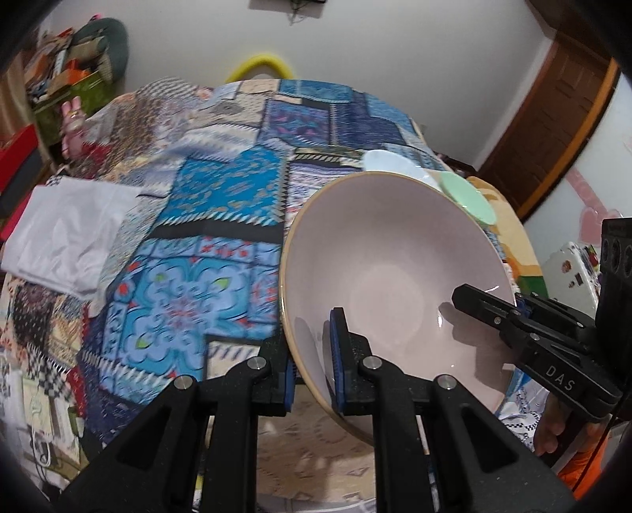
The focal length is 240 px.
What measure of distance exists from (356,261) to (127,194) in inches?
20.31

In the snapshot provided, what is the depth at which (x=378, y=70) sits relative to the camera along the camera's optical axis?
123.2cm

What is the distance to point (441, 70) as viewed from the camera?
120.5cm

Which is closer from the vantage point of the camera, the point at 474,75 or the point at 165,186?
the point at 165,186

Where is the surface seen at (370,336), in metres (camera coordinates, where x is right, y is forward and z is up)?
(0.033, 0.141, -0.050)

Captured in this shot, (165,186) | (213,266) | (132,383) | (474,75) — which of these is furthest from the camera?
(474,75)

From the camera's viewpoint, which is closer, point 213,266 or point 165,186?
point 213,266

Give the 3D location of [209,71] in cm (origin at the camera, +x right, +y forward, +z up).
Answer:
(-65.3, 104.9, 111.1)

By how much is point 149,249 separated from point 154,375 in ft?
0.52

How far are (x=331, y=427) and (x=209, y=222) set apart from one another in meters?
0.26

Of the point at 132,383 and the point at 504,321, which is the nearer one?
the point at 504,321

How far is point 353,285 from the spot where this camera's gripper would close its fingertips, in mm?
35

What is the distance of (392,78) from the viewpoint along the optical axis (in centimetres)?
128.2

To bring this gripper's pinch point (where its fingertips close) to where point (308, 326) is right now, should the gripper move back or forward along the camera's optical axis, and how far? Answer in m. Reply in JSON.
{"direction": "back", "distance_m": 0.026}

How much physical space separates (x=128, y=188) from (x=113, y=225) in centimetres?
9.5

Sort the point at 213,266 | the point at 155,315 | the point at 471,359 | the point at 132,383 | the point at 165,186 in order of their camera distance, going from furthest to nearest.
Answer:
the point at 165,186
the point at 213,266
the point at 155,315
the point at 132,383
the point at 471,359

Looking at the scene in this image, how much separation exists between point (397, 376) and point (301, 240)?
7.0 centimetres

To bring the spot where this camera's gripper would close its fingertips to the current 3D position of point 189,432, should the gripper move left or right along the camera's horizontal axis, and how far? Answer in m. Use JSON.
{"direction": "left", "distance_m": 0.037}

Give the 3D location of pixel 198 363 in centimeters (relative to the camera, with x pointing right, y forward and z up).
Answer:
(-10.8, 18.7, -10.0)

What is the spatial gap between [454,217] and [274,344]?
147 mm

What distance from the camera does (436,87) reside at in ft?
4.36

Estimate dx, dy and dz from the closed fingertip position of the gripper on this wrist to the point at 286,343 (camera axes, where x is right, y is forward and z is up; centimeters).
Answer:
(-1.2, -4.0, 0.0)

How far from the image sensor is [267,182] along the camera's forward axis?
1.125ft

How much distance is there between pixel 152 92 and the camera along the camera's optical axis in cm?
56.1

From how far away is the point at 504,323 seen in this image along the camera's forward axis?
4.32 inches

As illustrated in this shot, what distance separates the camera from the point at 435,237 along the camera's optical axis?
163 millimetres

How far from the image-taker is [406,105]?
1.48m
